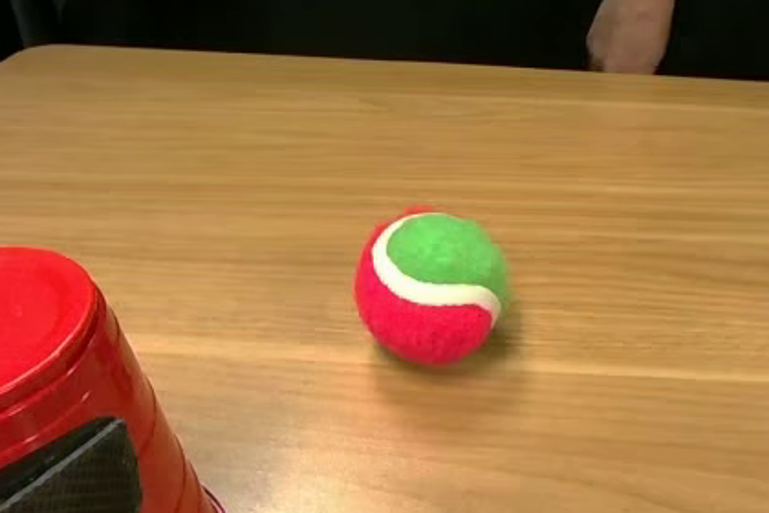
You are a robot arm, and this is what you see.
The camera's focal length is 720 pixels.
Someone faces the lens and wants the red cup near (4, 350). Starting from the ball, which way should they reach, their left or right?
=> Right.
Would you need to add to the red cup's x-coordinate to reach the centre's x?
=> Yes.
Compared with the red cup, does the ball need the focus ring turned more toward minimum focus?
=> No.
